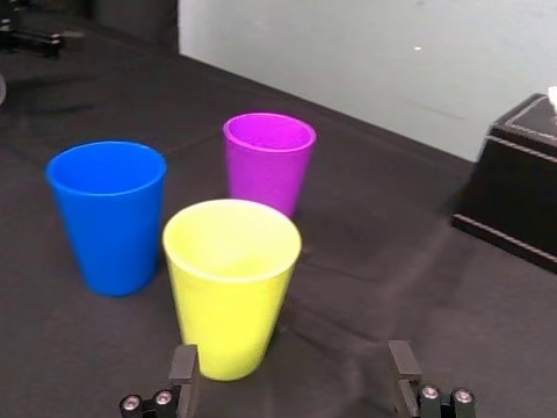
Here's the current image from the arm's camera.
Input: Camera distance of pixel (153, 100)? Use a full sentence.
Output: The estimated depth of pixel (153, 100) from the camera is 56.3 cm.
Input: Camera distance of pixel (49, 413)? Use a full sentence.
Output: The estimated depth of pixel (49, 413) from the camera is 21.4 cm.
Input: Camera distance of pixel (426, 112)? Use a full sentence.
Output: The estimated depth of pixel (426, 112) from the camera is 79.7 cm.
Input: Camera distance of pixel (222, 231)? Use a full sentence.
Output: The estimated depth of pixel (222, 231) from the camera is 24.3 cm.
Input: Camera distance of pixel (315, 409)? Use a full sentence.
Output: The estimated depth of pixel (315, 409) from the camera is 23.5 cm.
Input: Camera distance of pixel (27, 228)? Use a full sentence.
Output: The estimated depth of pixel (27, 228) from the camera is 32.9 cm.
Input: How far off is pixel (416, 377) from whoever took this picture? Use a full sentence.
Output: The distance between the lens and pixel (416, 377) is 16.1 cm.
